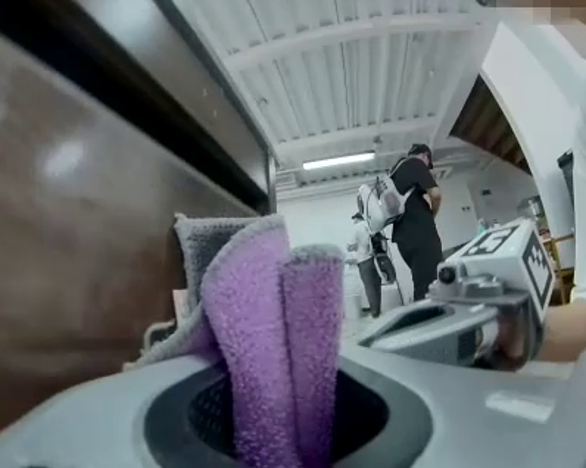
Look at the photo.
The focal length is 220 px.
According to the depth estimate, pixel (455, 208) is 397 cm from the camera.
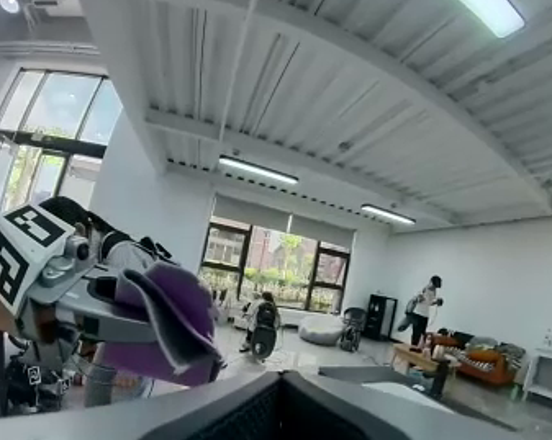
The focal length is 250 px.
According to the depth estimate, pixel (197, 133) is 311 cm from the camera.
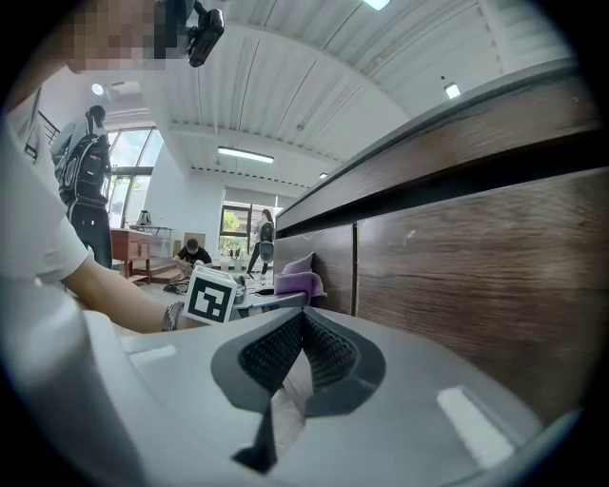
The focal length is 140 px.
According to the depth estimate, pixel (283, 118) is 214 cm from the camera.
